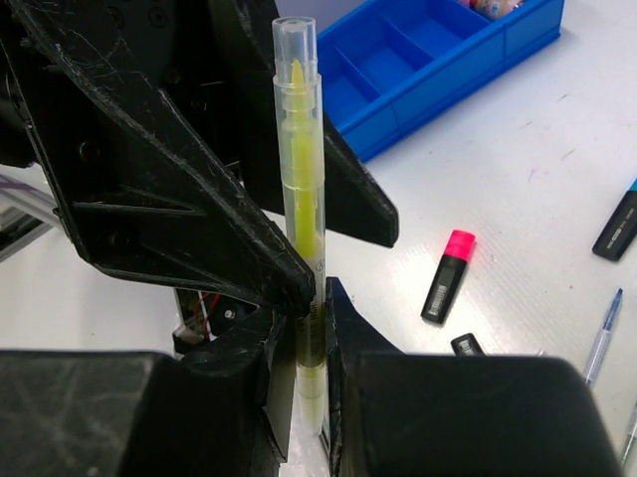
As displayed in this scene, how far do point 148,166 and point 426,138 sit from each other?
46.5cm

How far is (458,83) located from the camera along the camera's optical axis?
0.503 meters

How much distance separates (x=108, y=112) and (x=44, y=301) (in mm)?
716

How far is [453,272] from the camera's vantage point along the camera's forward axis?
410 mm

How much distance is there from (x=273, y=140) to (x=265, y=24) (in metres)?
0.040

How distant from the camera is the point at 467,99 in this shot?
527 mm

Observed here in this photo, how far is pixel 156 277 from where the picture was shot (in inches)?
4.73

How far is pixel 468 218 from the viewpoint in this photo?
0.448 meters

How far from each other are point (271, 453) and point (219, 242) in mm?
53

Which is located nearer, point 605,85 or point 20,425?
point 20,425

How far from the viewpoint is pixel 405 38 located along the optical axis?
55.3 centimetres

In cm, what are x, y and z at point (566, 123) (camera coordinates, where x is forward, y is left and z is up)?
(45.8, -28.4, 13.3)

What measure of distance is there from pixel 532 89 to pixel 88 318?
28.12 inches

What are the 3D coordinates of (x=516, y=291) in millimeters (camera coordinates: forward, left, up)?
(393, -191, -57)

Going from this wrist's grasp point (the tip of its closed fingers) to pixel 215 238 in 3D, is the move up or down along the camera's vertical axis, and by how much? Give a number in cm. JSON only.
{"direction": "up", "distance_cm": 1.8}

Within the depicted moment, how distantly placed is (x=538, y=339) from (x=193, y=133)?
1.231 ft

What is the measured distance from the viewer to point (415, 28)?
620mm

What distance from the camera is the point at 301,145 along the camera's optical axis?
0.286ft

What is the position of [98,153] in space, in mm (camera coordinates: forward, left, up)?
(118, 70, 25)

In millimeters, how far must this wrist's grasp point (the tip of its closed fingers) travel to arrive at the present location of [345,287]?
320

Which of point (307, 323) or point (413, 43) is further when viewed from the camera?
point (413, 43)

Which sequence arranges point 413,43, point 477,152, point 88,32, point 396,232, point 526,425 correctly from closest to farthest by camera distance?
point 526,425, point 88,32, point 396,232, point 477,152, point 413,43

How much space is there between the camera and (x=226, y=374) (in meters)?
0.058

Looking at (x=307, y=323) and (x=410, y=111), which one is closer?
(x=307, y=323)

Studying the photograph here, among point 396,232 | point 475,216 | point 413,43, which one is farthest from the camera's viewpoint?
point 413,43

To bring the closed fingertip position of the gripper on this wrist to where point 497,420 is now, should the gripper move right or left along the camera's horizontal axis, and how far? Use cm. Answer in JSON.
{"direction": "right", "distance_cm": 1.9}

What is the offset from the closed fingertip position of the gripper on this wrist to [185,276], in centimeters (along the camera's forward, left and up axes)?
(-3.1, 3.7, 0.7)
